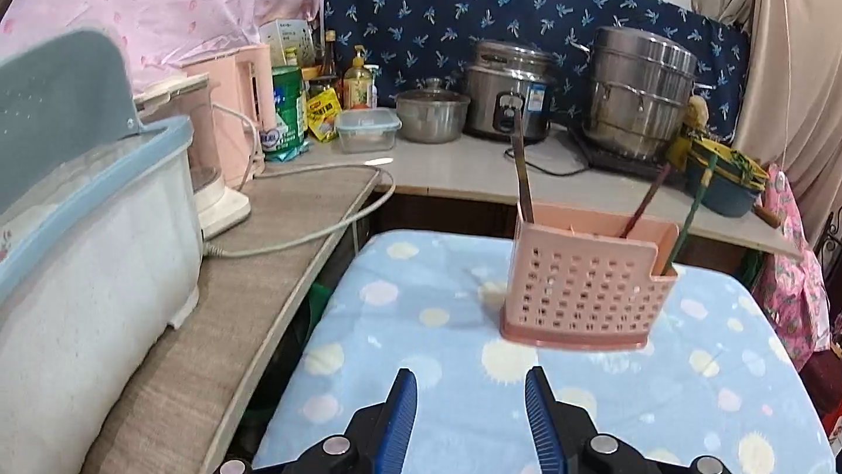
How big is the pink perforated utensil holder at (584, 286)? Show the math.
Physical span ~ 15.5 cm
Edge pixels: (582, 349), (599, 211)
Span in the image = sqrt((599 - 582)**2 + (349 - 211)**2) = 139 px
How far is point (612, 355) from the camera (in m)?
0.391
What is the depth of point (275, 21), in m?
0.684
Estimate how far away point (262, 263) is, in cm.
36.9
